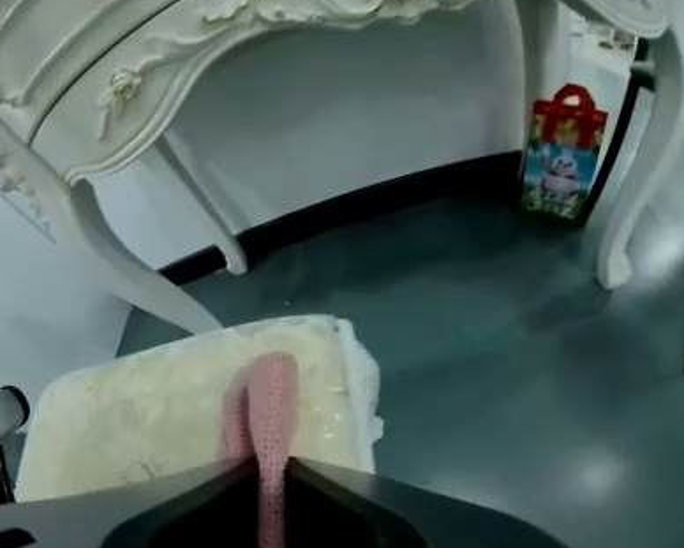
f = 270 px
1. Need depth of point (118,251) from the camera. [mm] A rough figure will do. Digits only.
309
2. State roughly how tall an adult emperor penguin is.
An adult emperor penguin is a little over one metre tall.
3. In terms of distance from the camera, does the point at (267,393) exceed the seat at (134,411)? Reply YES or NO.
NO.
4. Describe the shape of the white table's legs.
They are slender and curved.
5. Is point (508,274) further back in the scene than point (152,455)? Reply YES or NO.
YES.
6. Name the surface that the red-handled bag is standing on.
A smooth, dark grey-green floor
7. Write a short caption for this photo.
Gripper above a cushioned stool near an ornate table
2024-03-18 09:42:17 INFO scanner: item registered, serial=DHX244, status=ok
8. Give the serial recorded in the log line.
DHX244
